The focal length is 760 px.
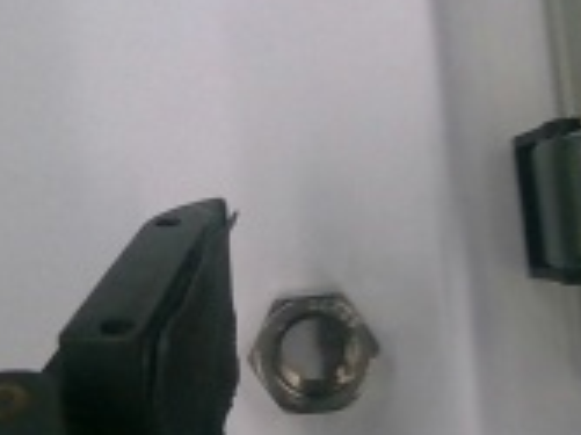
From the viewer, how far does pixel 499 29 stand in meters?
0.145

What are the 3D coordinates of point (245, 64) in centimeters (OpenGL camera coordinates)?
(-0.8, 2.9, -14.6)

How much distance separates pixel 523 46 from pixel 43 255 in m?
0.101

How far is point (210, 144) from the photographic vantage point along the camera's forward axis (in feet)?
0.481

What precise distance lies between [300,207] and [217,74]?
0.030 meters

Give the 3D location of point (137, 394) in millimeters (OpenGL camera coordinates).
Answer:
(-12, -14, -64)

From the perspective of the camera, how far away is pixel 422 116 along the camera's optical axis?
0.477 ft

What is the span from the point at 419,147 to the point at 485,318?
36mm

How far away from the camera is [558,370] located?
0.145 m

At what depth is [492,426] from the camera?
0.478 feet

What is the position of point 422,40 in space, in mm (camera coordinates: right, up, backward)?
(26, 35, -145)

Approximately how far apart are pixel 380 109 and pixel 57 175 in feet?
0.206

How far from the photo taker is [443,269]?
0.146 meters

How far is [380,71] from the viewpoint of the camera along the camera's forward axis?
0.145m

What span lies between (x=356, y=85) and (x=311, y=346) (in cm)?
5.0

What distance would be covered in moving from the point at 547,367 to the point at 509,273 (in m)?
0.020

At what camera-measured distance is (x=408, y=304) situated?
14.6 centimetres

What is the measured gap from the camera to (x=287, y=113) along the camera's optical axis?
14.6cm
